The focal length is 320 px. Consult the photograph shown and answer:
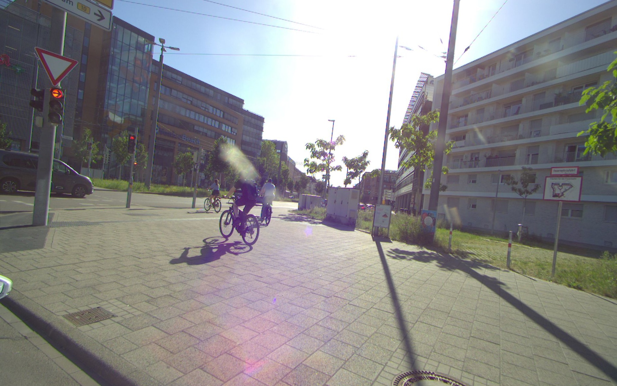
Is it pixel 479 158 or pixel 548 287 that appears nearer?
pixel 548 287

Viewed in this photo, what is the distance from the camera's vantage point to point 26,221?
810 centimetres

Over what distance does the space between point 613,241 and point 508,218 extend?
391 inches

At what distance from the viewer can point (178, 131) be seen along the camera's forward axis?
76.6m

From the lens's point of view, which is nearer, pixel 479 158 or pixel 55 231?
pixel 55 231

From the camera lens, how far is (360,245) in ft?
31.4

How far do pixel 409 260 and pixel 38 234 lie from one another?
329 inches

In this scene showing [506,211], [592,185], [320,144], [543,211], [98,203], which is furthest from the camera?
[506,211]

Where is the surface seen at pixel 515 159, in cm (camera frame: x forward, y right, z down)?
(3506, 2276, -445)

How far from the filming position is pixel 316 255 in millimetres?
7347

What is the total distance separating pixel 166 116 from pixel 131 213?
6936 centimetres

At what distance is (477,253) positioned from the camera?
10823 millimetres

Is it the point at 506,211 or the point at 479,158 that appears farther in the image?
the point at 479,158

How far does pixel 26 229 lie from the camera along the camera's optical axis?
7.03 meters

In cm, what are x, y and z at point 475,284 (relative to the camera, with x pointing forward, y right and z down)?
(614, 321, 155)

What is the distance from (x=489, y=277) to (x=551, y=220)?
32.4 meters

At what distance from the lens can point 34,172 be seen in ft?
45.9

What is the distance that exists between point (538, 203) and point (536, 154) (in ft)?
16.8

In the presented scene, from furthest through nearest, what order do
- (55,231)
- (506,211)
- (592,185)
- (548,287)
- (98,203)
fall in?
1. (506,211)
2. (592,185)
3. (98,203)
4. (55,231)
5. (548,287)

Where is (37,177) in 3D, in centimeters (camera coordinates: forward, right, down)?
(1410, -1211, -103)

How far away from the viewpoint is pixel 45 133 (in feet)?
168

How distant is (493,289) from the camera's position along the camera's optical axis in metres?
5.87

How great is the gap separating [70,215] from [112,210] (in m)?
2.71
